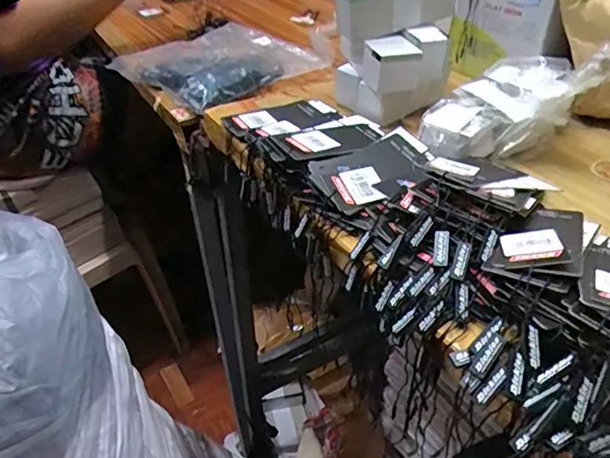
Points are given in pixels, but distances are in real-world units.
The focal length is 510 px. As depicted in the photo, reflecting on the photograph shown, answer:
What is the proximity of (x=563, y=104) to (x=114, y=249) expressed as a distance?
0.979 metres

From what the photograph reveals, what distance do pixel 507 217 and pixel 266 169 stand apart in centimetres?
21.4

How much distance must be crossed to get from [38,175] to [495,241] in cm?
90.3

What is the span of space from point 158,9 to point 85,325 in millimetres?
792

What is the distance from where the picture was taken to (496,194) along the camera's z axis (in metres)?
0.367

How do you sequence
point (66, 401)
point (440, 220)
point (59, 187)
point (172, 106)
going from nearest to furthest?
point (440, 220) < point (66, 401) < point (172, 106) < point (59, 187)

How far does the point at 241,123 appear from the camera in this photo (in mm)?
544

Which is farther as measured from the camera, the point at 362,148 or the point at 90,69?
the point at 90,69

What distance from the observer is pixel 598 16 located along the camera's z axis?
493mm

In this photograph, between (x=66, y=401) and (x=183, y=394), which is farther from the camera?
(x=183, y=394)

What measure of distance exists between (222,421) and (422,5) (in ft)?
3.353

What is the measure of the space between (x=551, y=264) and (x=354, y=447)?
80.4 centimetres

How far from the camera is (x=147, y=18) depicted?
3.476 feet

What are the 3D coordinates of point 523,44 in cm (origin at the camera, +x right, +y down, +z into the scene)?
(25.8, -21.8, 60.8)

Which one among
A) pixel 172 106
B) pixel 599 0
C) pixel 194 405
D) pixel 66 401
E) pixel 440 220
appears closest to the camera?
pixel 440 220

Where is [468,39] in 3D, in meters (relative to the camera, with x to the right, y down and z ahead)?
(0.205, -0.238, 0.646)

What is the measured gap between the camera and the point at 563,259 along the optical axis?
31.1cm

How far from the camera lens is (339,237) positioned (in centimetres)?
40.8

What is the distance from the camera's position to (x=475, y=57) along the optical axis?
2.139 feet

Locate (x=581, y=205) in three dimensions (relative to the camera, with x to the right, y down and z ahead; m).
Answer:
(0.232, -0.019, 0.433)

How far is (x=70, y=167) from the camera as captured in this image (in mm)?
1004

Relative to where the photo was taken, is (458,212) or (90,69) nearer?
(458,212)

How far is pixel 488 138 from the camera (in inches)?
19.14
